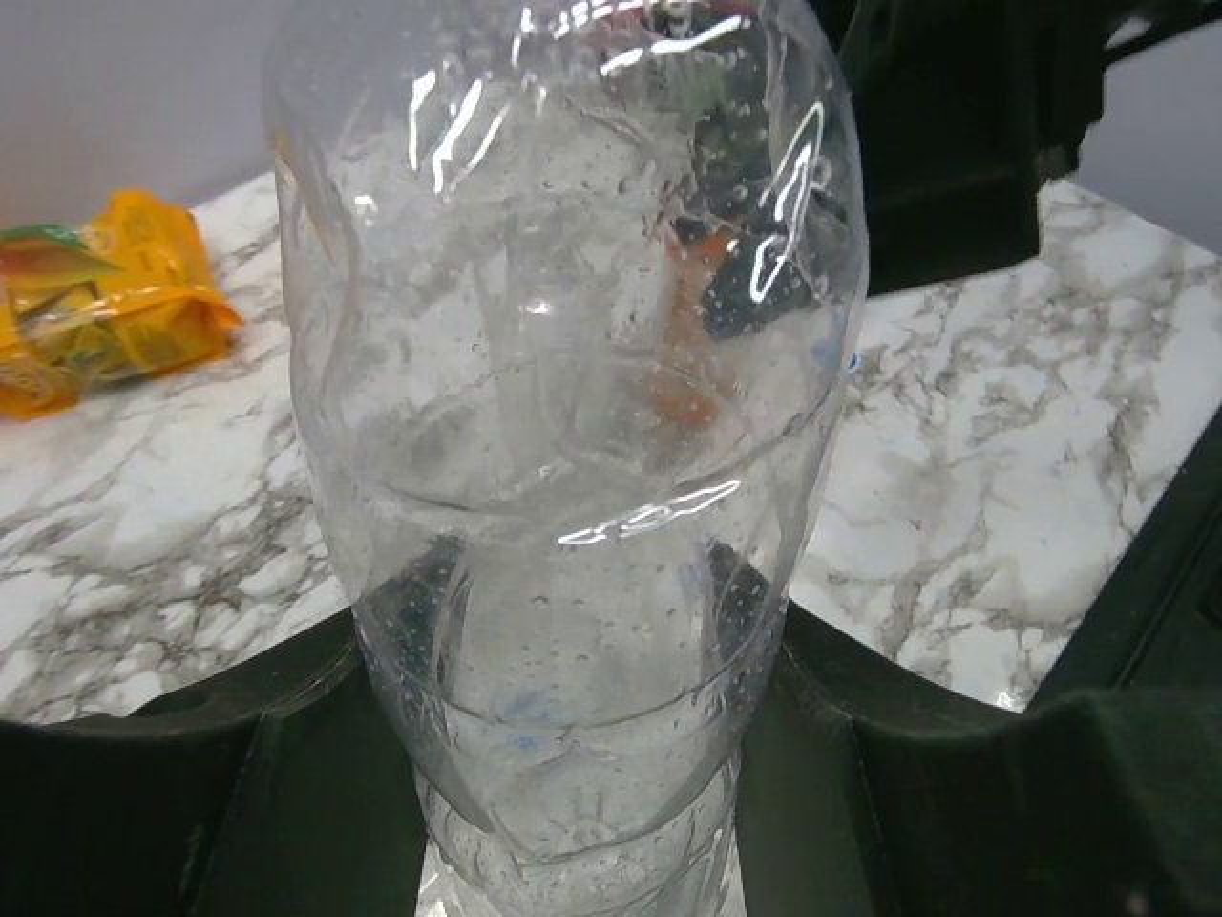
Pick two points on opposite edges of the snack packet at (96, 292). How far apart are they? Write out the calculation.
Actual span ≈ 11.0 cm
Edge pixels: (76, 230), (125, 377)
Apparent span = √((125 − 76)² + (377 − 230)²) = 155 px
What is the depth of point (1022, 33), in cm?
14.9
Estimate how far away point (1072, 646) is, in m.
0.442
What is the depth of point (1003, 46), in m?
0.153
